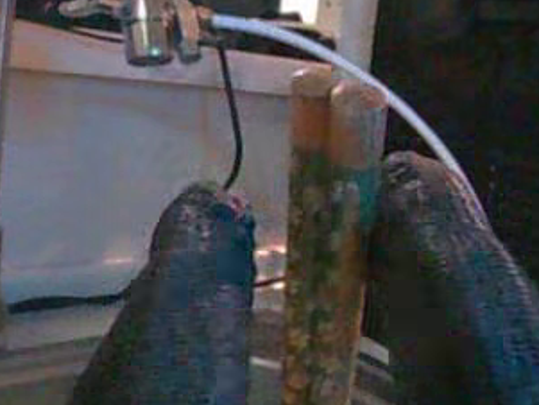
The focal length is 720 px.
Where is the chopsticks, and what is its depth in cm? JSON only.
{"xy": [321, 310], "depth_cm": 10.5}
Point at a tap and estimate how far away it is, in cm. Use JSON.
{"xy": [144, 13], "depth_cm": 34.0}
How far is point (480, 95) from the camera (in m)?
0.55
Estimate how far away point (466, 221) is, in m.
0.09
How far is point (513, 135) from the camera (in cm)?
52.7
